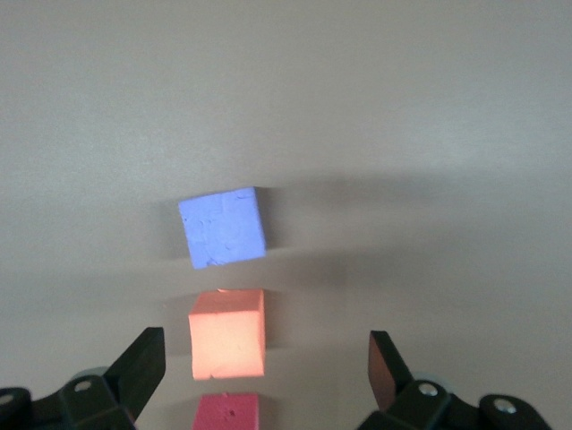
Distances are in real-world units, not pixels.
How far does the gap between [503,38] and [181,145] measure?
1.094 ft

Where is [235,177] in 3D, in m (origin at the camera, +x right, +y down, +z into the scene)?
(-0.049, -0.036, 0.342)

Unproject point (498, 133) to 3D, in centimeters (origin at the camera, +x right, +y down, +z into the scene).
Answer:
(21.7, -8.3, 35.0)

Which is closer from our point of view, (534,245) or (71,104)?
(71,104)

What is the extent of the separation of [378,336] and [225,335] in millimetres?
195

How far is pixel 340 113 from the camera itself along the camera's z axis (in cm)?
34.0

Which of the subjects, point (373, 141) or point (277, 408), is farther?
point (277, 408)

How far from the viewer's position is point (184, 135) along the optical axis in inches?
13.16

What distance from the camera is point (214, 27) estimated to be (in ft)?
1.065

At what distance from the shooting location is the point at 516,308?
37.4cm

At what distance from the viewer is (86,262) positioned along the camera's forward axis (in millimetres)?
344

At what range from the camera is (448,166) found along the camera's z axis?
0.351 metres

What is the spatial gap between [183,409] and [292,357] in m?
0.130

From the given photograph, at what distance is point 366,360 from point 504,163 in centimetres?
25.3

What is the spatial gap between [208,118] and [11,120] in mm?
182

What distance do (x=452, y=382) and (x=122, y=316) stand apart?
0.363 meters

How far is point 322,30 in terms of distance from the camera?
0.330 metres

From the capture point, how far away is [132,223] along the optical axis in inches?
13.45

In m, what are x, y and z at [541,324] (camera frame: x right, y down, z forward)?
(0.283, 0.122, 0.377)

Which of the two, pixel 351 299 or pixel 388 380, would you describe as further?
pixel 351 299

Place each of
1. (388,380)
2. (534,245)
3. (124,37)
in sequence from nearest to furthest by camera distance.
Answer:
(388,380) < (124,37) < (534,245)

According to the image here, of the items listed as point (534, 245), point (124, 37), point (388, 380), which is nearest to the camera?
point (388, 380)

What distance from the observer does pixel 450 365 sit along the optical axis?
0.377 m
